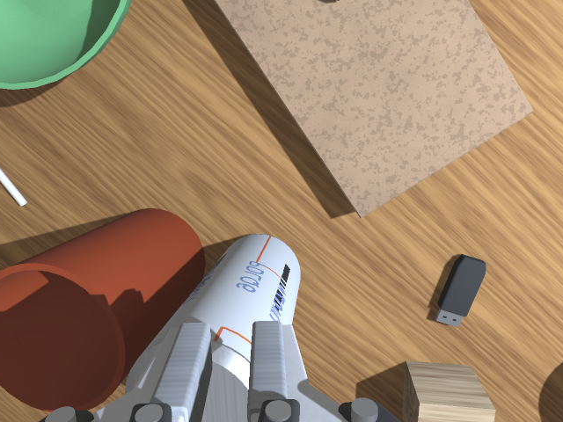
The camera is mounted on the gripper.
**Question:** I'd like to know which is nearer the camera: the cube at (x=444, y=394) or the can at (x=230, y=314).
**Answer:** The can.

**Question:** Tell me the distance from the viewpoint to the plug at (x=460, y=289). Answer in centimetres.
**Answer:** 23.7cm.

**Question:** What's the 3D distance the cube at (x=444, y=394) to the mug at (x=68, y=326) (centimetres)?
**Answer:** 22.0cm.

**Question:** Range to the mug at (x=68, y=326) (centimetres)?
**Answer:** 21.5cm.

